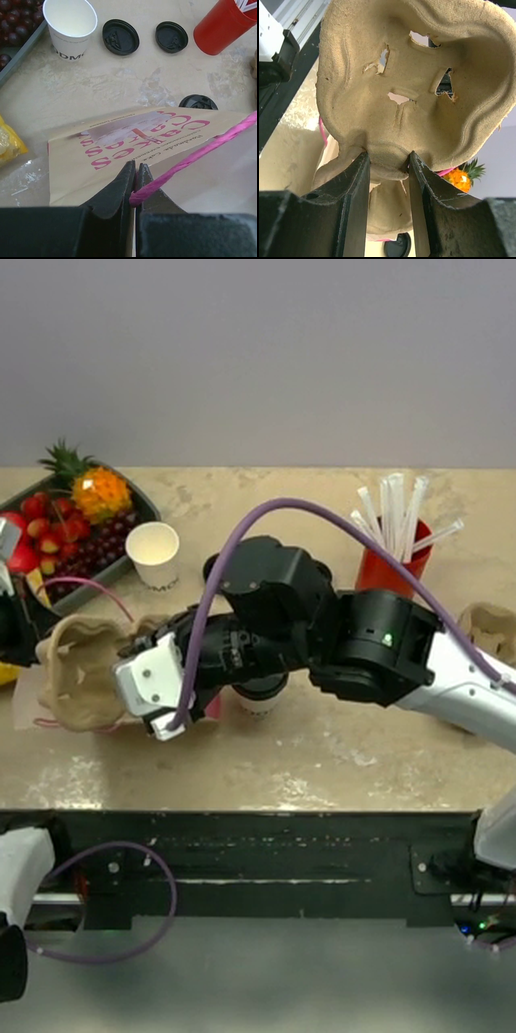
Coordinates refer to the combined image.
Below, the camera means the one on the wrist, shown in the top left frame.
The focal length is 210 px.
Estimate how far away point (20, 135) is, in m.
0.387
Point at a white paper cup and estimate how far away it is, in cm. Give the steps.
Pixel: (70, 24)
Opposite edges: (49, 30), (95, 30)
Size in the image = 95 - 49 = 46 px
Physical size ≈ 7.7 cm
Depth = focal length · physical size / size in the image = 210 · 7.7 / 46 = 35.2 cm
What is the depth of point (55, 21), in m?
0.351
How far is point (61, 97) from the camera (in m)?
0.429
